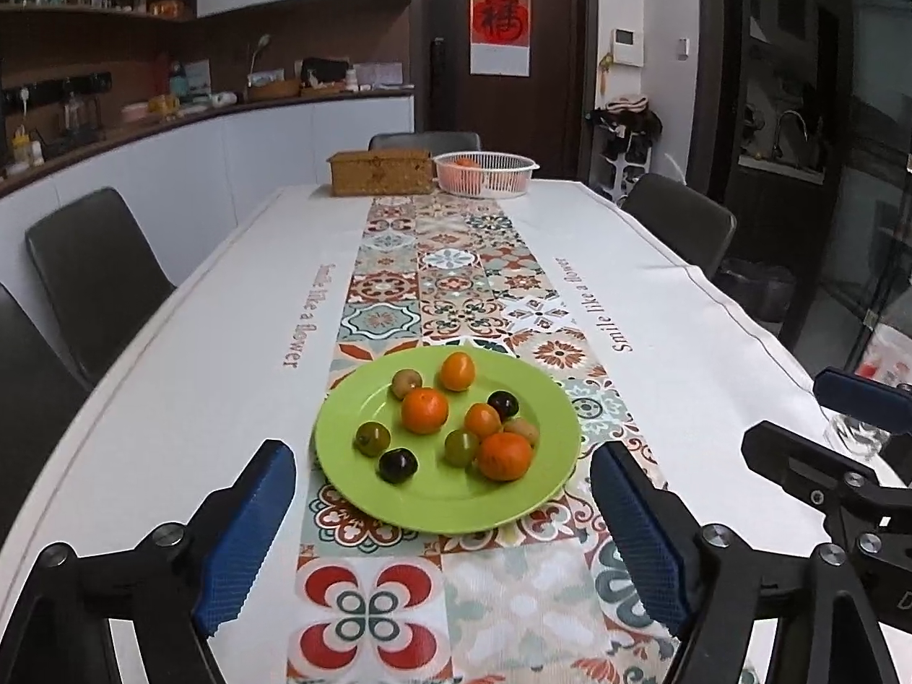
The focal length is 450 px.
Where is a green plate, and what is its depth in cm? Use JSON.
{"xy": [441, 500], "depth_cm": 30.3}
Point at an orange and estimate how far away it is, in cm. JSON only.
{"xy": [425, 409], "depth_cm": 35.5}
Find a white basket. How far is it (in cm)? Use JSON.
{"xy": [497, 174], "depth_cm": 100.0}
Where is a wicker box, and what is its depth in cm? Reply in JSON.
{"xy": [357, 170], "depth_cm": 102.6}
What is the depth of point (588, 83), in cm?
202.6
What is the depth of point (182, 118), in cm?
137.3
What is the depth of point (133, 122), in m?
1.288
